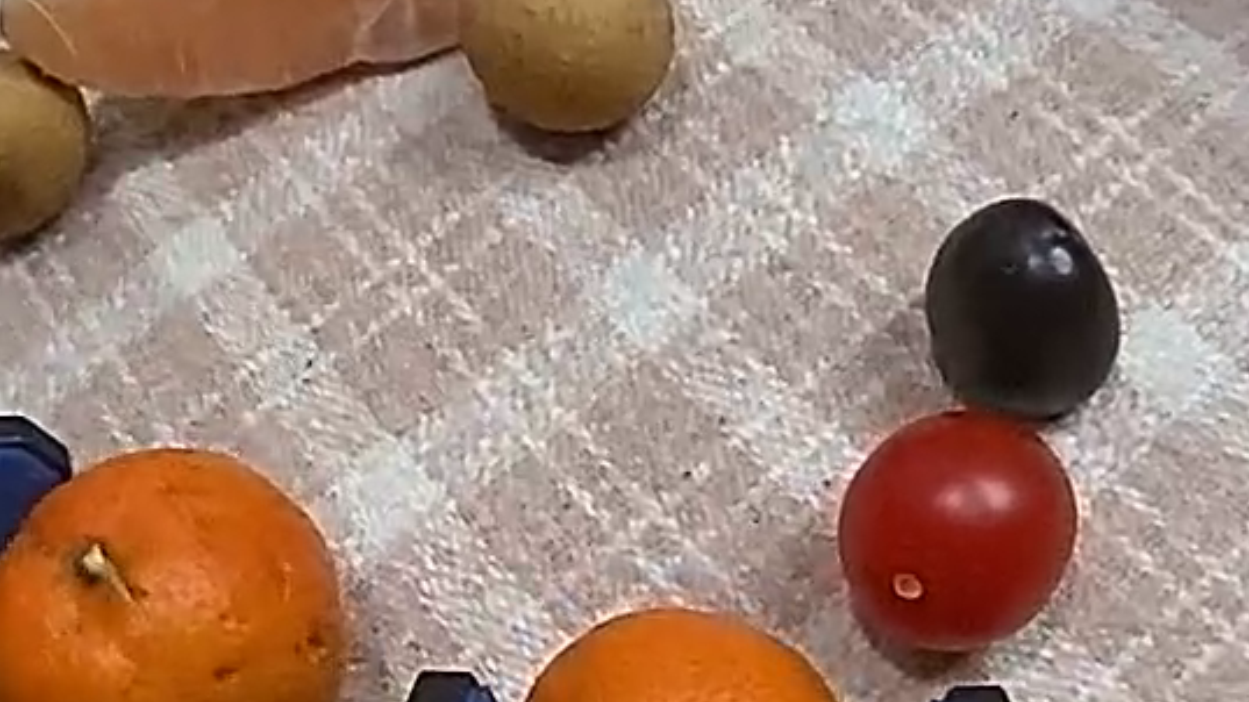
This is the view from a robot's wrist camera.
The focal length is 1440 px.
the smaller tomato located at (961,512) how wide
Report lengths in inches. 0.9 inches
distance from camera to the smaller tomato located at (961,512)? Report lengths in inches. 5.3 inches
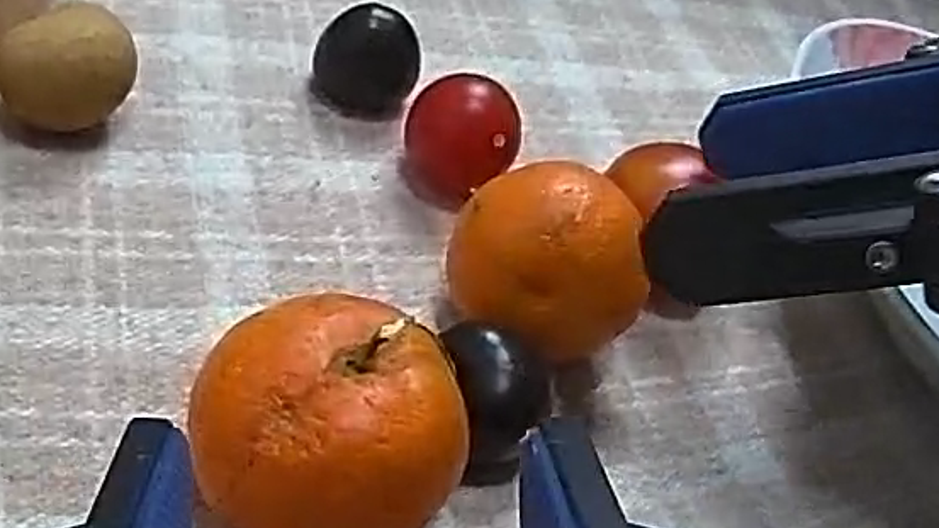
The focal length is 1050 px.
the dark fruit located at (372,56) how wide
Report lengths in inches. 0.9 inches
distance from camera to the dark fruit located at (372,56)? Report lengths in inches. 8.7 inches
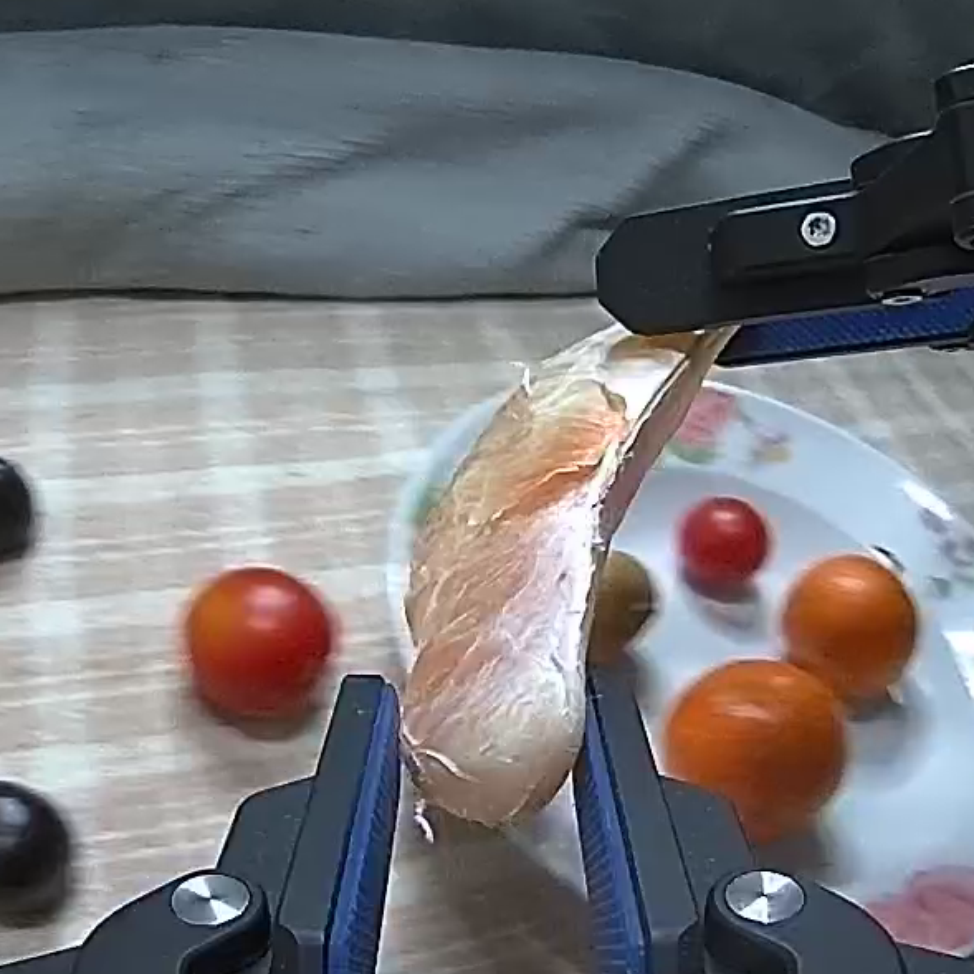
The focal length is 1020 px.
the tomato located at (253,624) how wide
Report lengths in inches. 1.2 inches
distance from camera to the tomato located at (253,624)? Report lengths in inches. 7.7 inches
